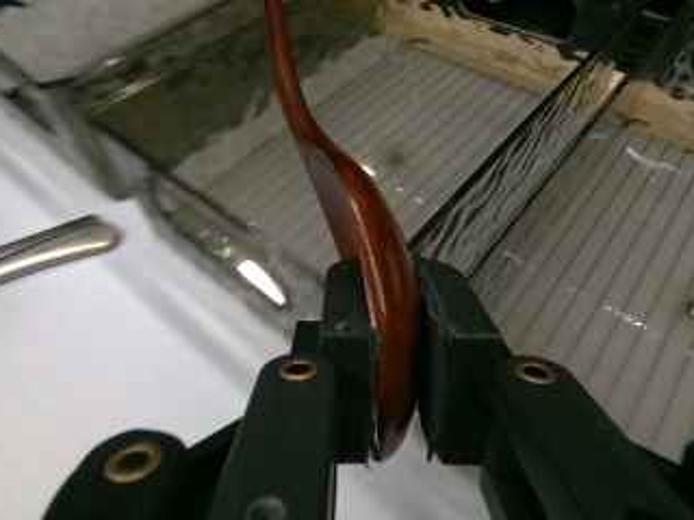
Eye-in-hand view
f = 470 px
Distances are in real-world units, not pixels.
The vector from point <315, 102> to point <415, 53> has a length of 9.6 cm.
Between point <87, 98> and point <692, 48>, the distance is 31.9 cm.
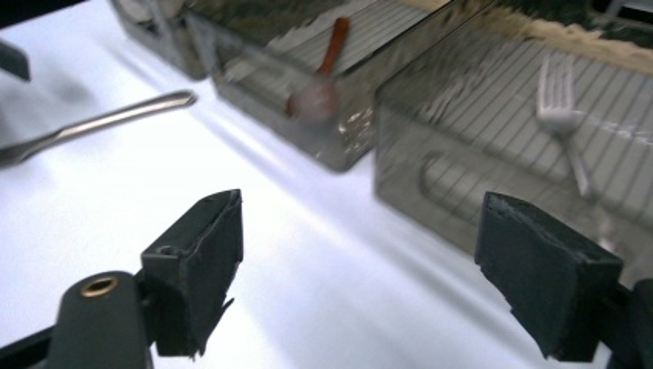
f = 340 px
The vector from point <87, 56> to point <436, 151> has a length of 38.6 cm.
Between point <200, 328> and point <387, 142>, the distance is 13.1 cm.
